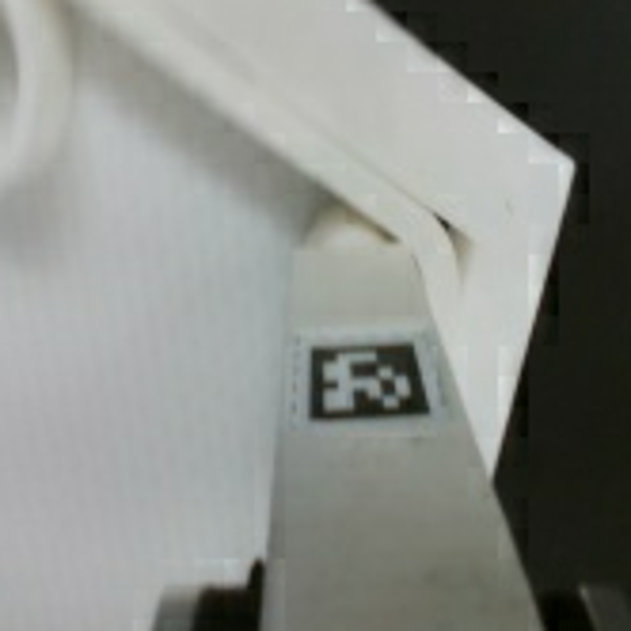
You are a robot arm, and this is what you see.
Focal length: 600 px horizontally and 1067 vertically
Tell me the distance between the camera and the surface at 115,317. Use cm. Tell me briefly. Looks like 18.9 cm.
How much farther away does the surface at 226,248 sit than the surface at 241,39? Use cm. Tell me briefly. About 3.3 cm further away.
What is the distance between the surface at 336,347 and the surface at 245,446, measured point to point? Use cm. Tell me briefly. Estimated: 9.3 cm.
depth check: the surface at 336,347 beyond the surface at 13,594? True or false? False
Give the 3D distance separating the surface at 226,248 and the surface at 146,252. Use cm. Tell me briefly. ~2.4 cm
